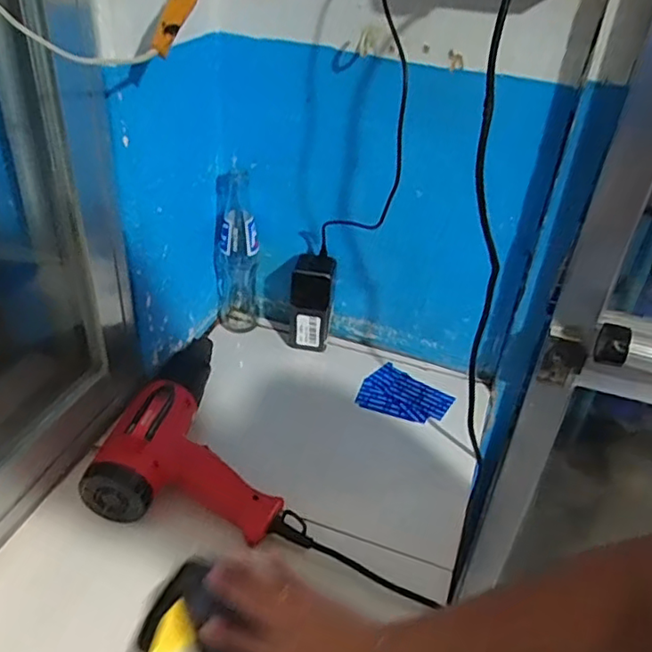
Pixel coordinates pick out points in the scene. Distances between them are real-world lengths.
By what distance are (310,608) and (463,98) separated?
50.4 centimetres

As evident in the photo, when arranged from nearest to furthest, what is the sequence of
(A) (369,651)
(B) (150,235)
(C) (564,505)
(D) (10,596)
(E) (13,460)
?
(A) (369,651)
(D) (10,596)
(E) (13,460)
(B) (150,235)
(C) (564,505)

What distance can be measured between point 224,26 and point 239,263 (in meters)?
0.295

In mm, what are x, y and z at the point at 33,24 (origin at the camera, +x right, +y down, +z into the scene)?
(-240, -247, 500)

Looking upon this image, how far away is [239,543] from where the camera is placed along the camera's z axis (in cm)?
58.8

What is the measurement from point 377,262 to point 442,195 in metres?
0.132

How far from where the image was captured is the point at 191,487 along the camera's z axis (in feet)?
2.001

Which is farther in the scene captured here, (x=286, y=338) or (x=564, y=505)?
(x=564, y=505)

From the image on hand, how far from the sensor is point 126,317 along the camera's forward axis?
0.722m

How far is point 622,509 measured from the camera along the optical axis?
1.751m

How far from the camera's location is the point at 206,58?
700 millimetres

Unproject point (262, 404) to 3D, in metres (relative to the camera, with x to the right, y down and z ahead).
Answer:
(-0.079, 0.098, 0.760)

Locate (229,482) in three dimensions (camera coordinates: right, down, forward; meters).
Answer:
(-0.098, 0.159, 0.619)

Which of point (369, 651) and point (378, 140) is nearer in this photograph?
point (369, 651)

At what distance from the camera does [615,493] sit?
176.0 cm

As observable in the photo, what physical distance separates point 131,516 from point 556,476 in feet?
4.854

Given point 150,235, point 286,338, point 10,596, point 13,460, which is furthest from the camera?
point 286,338

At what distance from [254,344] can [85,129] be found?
0.370m

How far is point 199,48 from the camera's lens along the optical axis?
69.1 cm

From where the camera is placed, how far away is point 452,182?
694 millimetres

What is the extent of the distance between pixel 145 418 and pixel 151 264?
183 mm

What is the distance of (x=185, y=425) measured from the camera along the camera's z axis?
0.664 meters
